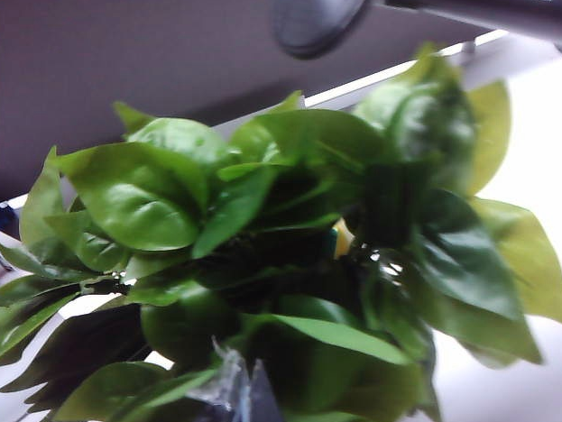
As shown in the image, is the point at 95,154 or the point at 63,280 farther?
the point at 63,280

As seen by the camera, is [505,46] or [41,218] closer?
[41,218]

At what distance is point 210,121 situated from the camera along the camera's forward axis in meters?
0.61

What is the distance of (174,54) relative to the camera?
0.53m

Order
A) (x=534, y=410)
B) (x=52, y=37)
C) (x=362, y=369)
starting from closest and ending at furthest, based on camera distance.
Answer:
1. (x=362, y=369)
2. (x=534, y=410)
3. (x=52, y=37)

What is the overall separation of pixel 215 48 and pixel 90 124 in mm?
194

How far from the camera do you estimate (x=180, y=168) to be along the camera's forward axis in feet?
0.65

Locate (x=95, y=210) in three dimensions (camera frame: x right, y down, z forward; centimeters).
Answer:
(-8.5, 0.0, 19.0)

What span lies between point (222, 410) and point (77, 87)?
53.1 centimetres

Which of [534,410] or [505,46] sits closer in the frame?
[534,410]

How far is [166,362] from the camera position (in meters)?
0.20

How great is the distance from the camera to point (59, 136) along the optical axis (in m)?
0.55

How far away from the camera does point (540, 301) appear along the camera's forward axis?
0.560 feet

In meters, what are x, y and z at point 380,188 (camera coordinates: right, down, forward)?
(0.048, -0.011, 0.196)

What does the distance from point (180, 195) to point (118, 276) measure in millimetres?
61

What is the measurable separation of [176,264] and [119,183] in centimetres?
4.8

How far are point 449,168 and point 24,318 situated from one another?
0.715 ft

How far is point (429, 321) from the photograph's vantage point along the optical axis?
181 mm

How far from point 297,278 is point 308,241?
23 millimetres

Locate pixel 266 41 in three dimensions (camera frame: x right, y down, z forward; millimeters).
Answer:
(-19, -230, 557)

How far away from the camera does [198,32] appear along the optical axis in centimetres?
51.8

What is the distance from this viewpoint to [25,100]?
502mm

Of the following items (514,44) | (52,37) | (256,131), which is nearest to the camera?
(256,131)
